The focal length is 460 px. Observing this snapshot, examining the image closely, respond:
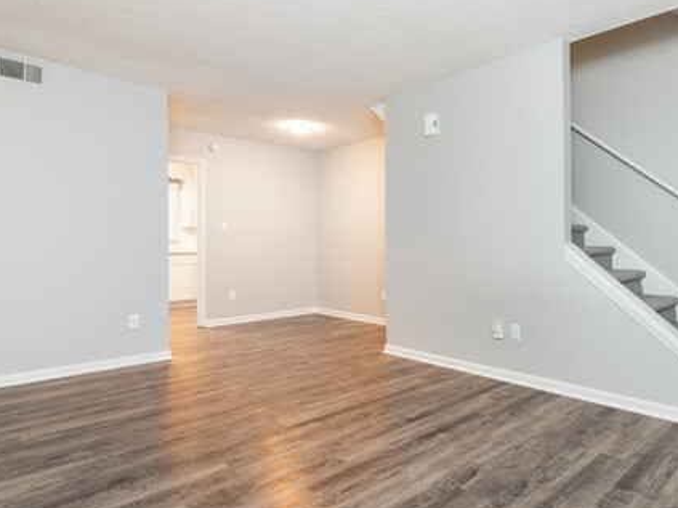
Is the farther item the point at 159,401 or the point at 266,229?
the point at 266,229

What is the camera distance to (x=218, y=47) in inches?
135

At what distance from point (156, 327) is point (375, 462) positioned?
284 cm

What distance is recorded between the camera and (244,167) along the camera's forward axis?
6.52m

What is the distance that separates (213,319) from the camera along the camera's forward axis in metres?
6.26

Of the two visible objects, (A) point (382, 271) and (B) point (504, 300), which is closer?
(B) point (504, 300)

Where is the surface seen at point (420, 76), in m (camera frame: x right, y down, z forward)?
(0.69, -1.45, 3.87)

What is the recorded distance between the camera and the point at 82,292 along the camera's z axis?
3.93m

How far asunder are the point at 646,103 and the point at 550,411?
2570 millimetres

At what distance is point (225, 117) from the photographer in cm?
534

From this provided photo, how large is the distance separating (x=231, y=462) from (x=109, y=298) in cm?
239

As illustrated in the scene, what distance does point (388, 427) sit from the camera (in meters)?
2.55

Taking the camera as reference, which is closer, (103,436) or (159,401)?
(103,436)

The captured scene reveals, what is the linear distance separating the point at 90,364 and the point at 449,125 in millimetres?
3535

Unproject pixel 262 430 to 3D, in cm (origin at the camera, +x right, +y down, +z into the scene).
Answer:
(-42, 99, 258)

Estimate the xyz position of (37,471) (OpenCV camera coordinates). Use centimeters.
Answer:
(-136, 100, 219)

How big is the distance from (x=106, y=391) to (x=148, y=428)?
91 centimetres

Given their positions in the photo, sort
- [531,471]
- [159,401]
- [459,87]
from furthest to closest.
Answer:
[459,87]
[159,401]
[531,471]

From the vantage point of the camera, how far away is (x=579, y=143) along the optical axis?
12.9 feet

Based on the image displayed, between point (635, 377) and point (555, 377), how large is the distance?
53 centimetres

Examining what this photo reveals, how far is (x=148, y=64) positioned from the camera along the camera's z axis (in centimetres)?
381

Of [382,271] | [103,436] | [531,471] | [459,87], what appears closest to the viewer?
[531,471]

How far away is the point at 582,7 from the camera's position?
105 inches
